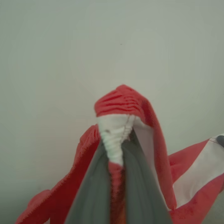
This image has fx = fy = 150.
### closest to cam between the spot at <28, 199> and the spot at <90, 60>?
spot at <90, 60>

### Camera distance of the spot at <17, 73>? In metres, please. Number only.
0.218

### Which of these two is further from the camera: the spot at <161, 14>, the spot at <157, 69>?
spot at <157, 69>

